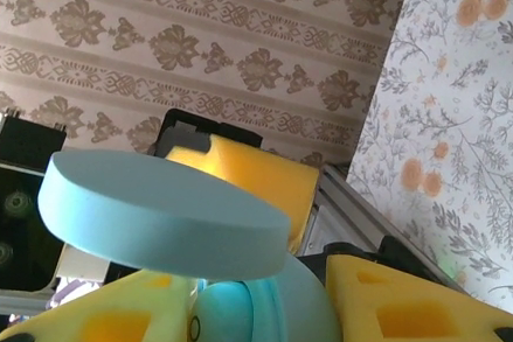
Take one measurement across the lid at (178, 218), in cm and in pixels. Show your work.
Physical size ≈ 3.6 cm
Edge pixels: (40, 193), (286, 238)
Size in pixels = √((286 − 40)² + (238 − 193)²) = 250 px
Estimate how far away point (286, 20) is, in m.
0.698
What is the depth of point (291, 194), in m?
0.124
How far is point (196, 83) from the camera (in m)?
0.688
